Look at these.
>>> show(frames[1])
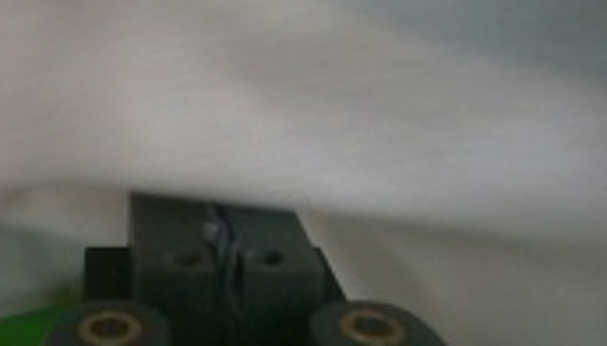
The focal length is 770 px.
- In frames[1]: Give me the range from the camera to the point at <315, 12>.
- 0.088 m
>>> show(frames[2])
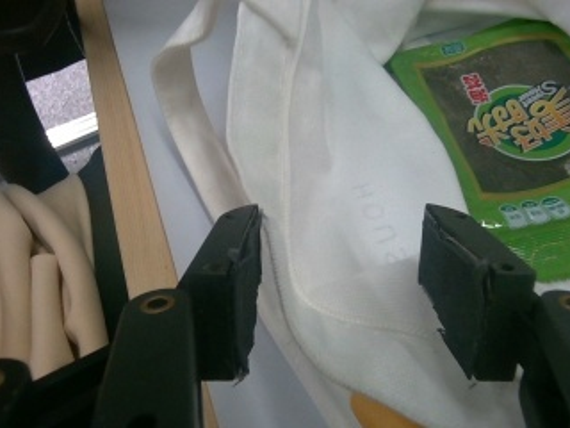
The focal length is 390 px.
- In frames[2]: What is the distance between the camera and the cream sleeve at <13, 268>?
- 0.276 m
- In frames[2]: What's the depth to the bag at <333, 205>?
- 0.163 m
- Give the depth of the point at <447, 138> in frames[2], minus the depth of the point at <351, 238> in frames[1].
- 0.082 m
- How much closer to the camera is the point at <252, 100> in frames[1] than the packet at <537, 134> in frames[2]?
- 0.097 m
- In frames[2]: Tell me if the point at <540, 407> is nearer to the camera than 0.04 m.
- No
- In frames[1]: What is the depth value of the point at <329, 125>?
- 0.090 m
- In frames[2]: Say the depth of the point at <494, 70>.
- 0.208 m
